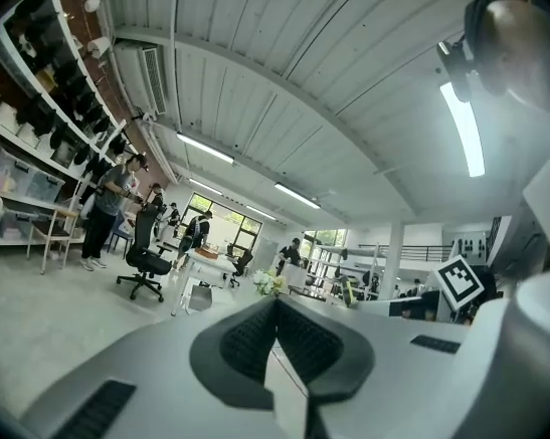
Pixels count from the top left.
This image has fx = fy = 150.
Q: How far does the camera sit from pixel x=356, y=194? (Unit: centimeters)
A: I'd say 310.2 cm.
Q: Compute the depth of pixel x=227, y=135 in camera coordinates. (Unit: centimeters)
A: Roughly 264.6 cm from the viewpoint.
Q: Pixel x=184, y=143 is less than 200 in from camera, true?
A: Yes.
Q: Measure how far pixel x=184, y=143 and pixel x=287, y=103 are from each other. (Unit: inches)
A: 115.0 in or so.
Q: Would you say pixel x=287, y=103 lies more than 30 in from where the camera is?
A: Yes.
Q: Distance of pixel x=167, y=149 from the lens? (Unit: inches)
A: It's roughly 149.5 in from the lens.
